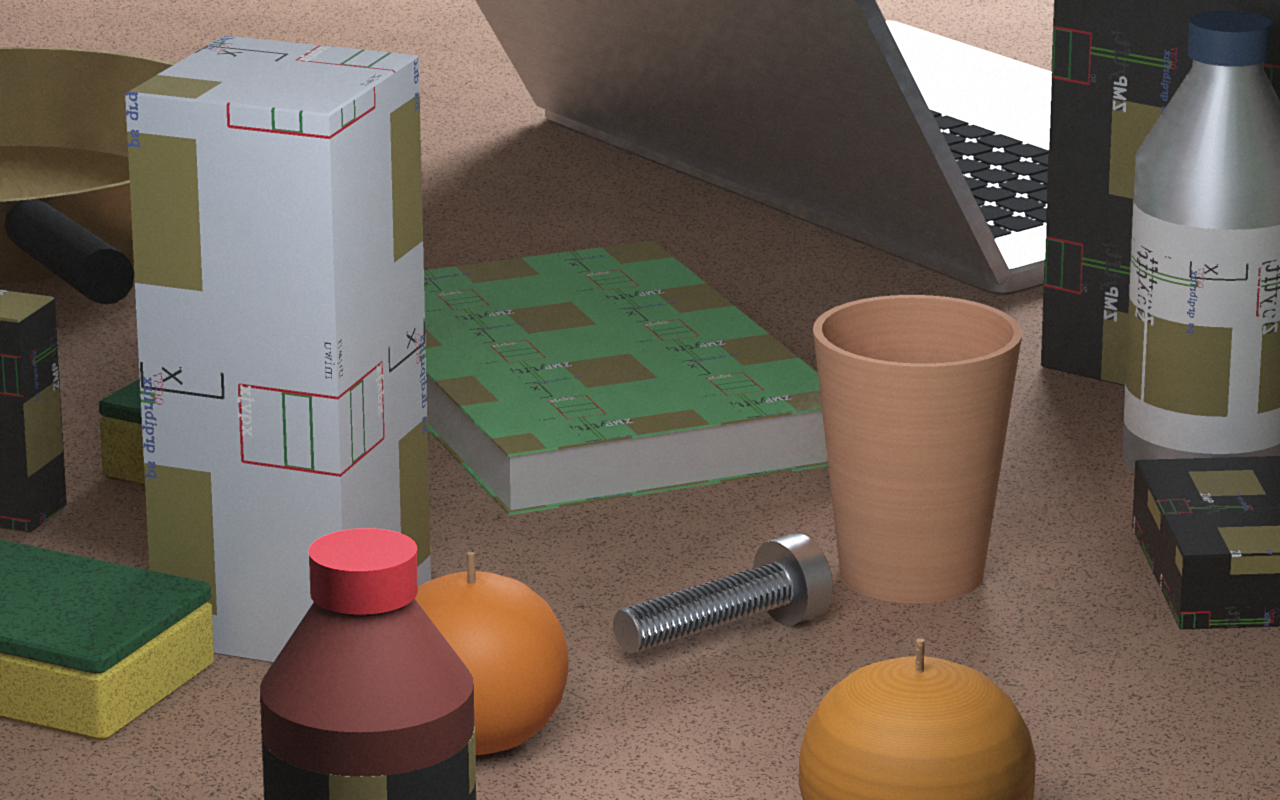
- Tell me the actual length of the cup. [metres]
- 0.1 m
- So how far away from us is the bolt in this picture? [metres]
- 1.4 m
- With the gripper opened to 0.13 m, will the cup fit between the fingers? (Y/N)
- Y
